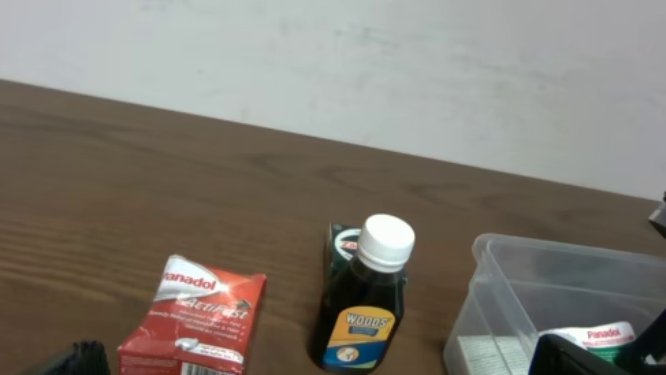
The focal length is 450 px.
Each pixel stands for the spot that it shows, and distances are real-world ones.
Input: What's the length of the vector from the spot at pixel (560, 364) to the spot at pixel (181, 37)?
Output: about 55.1 centimeters
Input: What's the length of the vector from the spot at pixel (494, 256) to the spot at pixel (356, 182)?
Output: about 27.0 centimeters
Input: What's the length of the vector from the spot at pixel (244, 92) to the spot at pixel (421, 89)?
Output: about 22.9 centimeters
Input: Which lies at a shorter distance from the camera: the spot at pixel (421, 89) or the spot at pixel (560, 364)?
Output: the spot at pixel (560, 364)
Input: Does the spot at pixel (423, 252) lie farther from the camera than the spot at pixel (356, 182)? Reply YES or NO.
Output: NO
Input: Give the depth of the spot at pixel (181, 37) relative to the camera.
Output: about 53.7 centimeters
Input: Distance of the spot at pixel (494, 256) from the lens?
Output: about 27.6 centimeters
Input: How far is the spot at pixel (244, 92) from where the picture was taken?
Output: about 57.6 centimeters
